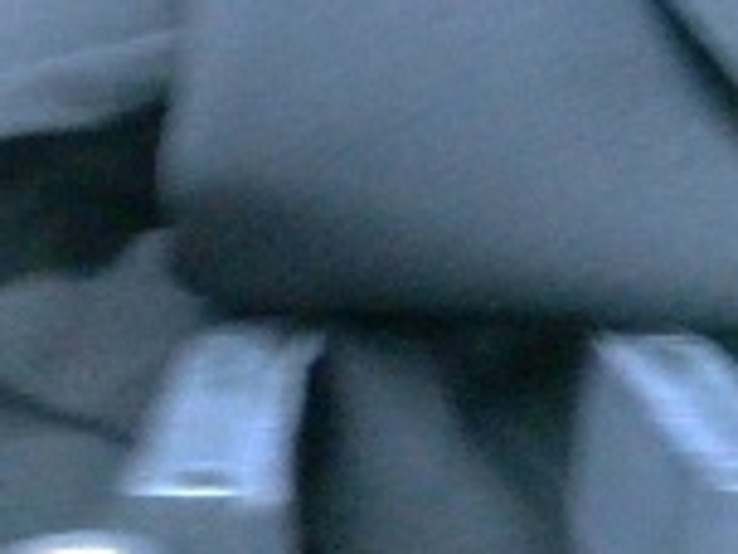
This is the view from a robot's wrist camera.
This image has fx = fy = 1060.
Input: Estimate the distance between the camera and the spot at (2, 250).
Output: Roughly 105 mm
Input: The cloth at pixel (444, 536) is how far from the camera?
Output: Roughly 95 mm
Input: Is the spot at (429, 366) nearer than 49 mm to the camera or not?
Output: No
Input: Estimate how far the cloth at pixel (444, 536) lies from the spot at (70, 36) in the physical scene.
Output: Roughly 62 mm
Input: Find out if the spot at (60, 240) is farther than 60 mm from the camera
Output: Yes
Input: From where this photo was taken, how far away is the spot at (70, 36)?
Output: Roughly 107 mm
